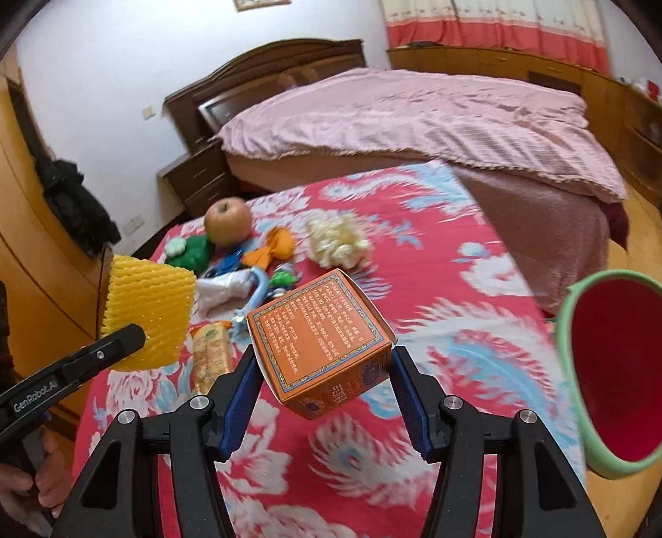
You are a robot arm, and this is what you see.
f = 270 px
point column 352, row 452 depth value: 5.9 inches
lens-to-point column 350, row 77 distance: 71.0 inches
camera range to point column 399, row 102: 41.6 inches
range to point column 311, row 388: 3.5 inches
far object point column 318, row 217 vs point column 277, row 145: Point column 277, row 145
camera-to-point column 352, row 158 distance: 31.9 inches
